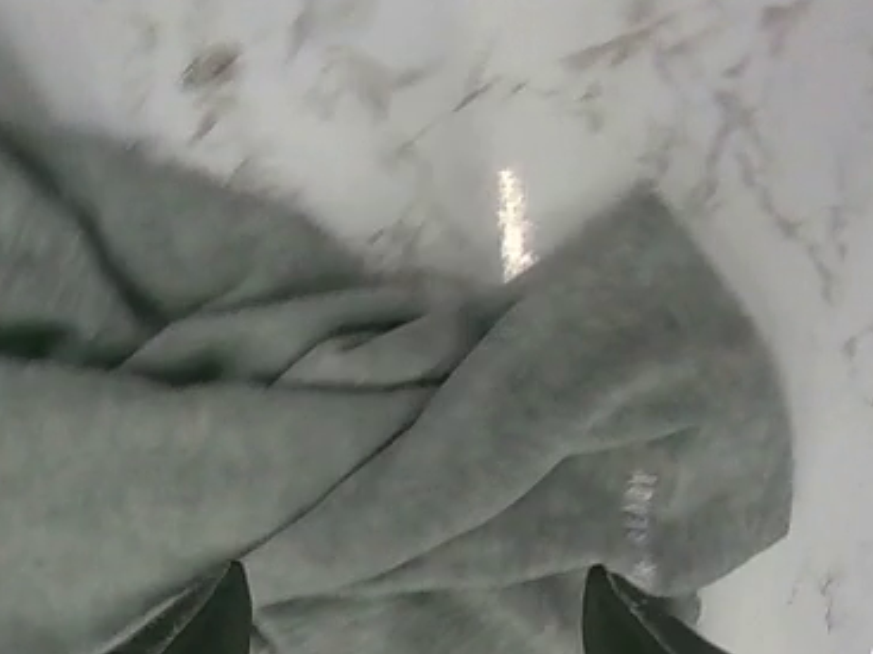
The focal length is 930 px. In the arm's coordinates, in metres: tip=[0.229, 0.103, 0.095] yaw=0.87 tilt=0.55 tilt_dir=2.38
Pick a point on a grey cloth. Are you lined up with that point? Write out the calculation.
Grey cloth: pixel (5, 379)
Spot straight below the gripper: (405, 472)
Error right in the image ≈ -0.081 m
Error up in the image ≈ 0.026 m
Image right, in the arm's axes = (cos(yaw), sin(yaw)) = (cos(0.87), sin(0.87)) = (0.645, 0.764)
Image up, in the arm's axes = (-sin(yaw), cos(yaw)) = (-0.764, 0.645)
Move = error right · image right + error up · image up = -0.081 · (0.645, 0.764) + 0.026 · (-0.764, 0.645) = (-0.072, -0.045) m
New position = tip + move = (0.229, 0.103) + (-0.072, -0.045) = (0.157, 0.058) m
Distance to move = √((-0.072)² + (-0.045)²) = 0.085 m
Lined up (within 0.02 m)? 0.085 ≥ 0.02, so no
